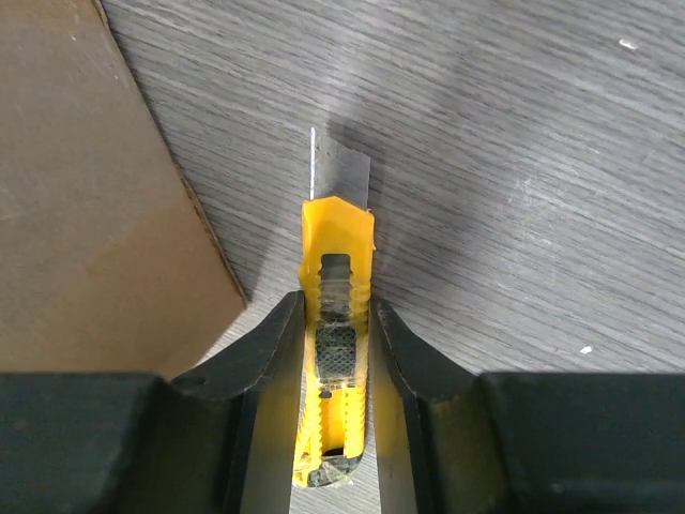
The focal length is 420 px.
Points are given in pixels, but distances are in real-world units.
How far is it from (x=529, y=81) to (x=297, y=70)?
2.58 inches

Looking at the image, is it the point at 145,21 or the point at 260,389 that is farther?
the point at 145,21

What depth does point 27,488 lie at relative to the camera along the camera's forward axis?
0.094 ft

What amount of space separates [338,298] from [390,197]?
0.037 meters

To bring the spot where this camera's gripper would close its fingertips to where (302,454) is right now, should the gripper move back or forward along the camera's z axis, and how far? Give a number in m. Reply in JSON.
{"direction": "forward", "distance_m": 0.019}

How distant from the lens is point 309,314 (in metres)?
0.141

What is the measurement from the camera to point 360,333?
145 mm

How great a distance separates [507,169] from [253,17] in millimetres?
87

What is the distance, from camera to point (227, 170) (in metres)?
0.144

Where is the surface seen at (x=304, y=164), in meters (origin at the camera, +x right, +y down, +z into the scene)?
(-0.013, -0.030, 0.136)

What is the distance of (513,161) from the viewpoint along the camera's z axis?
12.0 centimetres

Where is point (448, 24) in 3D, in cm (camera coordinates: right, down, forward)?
(2.8, -6.2, 11.0)

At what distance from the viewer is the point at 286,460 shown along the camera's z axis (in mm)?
99

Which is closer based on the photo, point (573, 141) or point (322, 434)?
point (573, 141)

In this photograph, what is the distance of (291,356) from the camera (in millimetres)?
104

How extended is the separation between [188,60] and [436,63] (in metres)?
0.077

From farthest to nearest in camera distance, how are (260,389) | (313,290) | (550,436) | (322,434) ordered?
(322,434) → (313,290) → (260,389) → (550,436)

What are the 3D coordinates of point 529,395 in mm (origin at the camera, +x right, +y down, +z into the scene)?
(15, 11, 33)

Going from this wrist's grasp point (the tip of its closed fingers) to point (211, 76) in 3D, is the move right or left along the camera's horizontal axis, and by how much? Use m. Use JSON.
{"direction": "left", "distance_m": 0.039}

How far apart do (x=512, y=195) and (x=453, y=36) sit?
0.155 ft

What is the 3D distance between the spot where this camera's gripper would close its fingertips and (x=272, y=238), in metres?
0.034

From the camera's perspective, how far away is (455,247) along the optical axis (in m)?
0.136

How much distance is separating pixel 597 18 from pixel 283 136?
0.296 ft

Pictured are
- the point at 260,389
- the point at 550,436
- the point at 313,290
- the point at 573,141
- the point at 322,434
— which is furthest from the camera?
the point at 322,434

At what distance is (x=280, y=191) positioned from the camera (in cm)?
14.3

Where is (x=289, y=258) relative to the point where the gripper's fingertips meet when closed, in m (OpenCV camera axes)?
(-0.017, -0.017, 0.004)

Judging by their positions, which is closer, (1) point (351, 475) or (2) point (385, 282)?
(2) point (385, 282)
